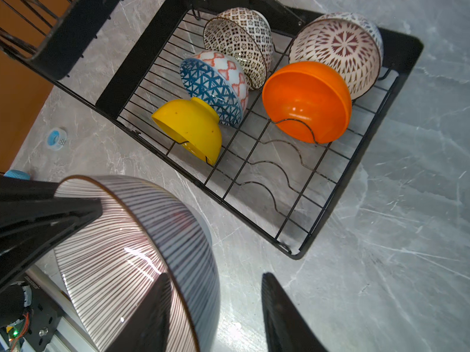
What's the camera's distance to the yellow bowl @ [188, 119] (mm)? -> Approx. 252 mm
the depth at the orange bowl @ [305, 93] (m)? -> Approx. 0.268 m
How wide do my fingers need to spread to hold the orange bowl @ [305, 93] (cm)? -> Approx. 11.1 cm
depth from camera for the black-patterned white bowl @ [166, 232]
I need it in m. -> Approx. 0.083 m
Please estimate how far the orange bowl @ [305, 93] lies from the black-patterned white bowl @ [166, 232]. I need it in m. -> Approx. 0.262 m
